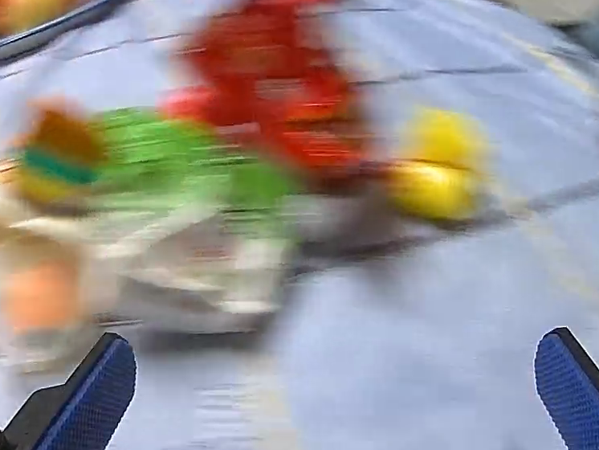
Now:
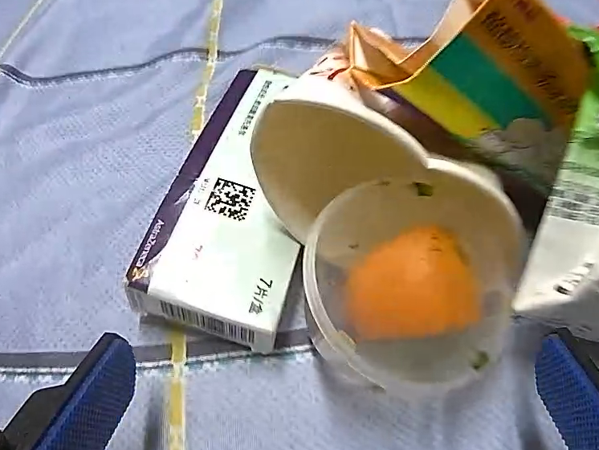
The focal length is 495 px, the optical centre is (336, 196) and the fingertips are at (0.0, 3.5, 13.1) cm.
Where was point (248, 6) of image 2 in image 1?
[20, 122]
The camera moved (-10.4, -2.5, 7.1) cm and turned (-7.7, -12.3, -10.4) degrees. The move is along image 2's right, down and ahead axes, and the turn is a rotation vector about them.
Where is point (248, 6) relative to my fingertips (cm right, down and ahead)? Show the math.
Match in image 1: (20, 122)
Lens distortion: too large to triangulate
Depth: about 27.7 cm
Right of the camera: about -5.2 cm
Down from the camera: about -11.3 cm
Offset = (right, down, depth) - fingertips = (-5.2, -11.3, 27.7) - (0.0, 3.5, 13.1) = (-5.2, -14.8, 14.6) cm
Between the fingers? no
